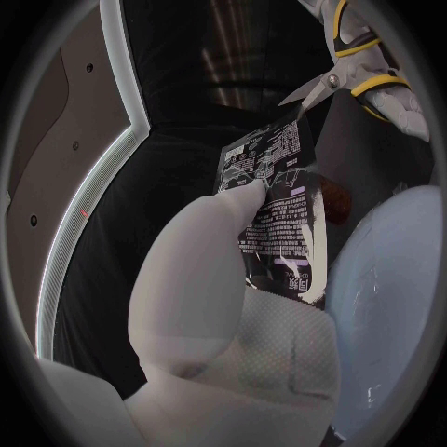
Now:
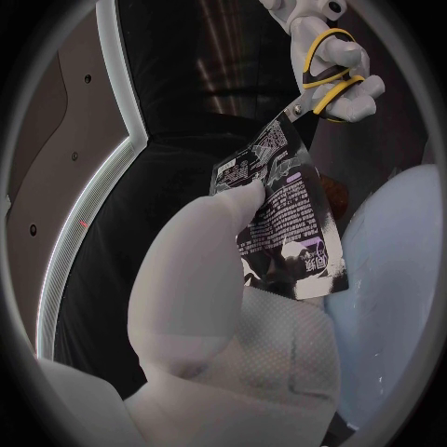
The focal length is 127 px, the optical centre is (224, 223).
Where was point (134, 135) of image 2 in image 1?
[136, 124]
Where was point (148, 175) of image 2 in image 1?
[150, 165]
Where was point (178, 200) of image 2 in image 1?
[179, 192]
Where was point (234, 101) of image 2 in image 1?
[239, 94]
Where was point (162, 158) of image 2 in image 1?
[164, 149]
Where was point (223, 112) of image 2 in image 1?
[227, 104]
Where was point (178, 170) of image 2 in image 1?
[180, 161]
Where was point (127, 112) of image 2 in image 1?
[129, 101]
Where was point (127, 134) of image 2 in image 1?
[129, 123]
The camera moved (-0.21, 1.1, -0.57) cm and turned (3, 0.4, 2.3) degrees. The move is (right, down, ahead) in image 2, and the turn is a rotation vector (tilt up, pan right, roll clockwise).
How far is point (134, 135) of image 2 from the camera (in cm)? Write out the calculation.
Same point in image 1: (136, 124)
Lens distortion: too large to triangulate
Depth by eye ≈ 100.9 cm
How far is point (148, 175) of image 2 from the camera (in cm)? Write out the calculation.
Same point in image 1: (150, 165)
Lens distortion: too large to triangulate
Depth by eye ≈ 97.7 cm
